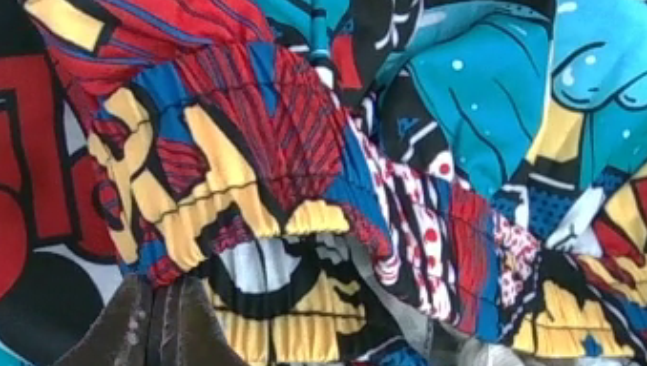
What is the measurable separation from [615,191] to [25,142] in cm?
21.0

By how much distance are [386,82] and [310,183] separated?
8.1cm

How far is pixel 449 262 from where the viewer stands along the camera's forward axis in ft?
0.753

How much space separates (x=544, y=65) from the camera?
10.12 inches

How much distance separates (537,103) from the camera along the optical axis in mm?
257

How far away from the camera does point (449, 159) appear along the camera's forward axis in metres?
0.242

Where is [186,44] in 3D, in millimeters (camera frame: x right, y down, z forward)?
(-28, -28, 165)

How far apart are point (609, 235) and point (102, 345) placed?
246 millimetres

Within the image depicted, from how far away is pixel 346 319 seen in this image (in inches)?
7.45

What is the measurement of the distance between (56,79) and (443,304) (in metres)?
0.114

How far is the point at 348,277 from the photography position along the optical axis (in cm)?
19.0

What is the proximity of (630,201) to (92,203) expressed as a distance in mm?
199

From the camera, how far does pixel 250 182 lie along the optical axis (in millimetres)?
161

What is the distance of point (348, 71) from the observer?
0.645 feet

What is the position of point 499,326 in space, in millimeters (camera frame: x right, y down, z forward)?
(50, 42, 250)

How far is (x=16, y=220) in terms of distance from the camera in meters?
0.187

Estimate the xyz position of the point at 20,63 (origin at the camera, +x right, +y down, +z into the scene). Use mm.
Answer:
(-72, -28, 187)

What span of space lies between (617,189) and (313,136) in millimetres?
176
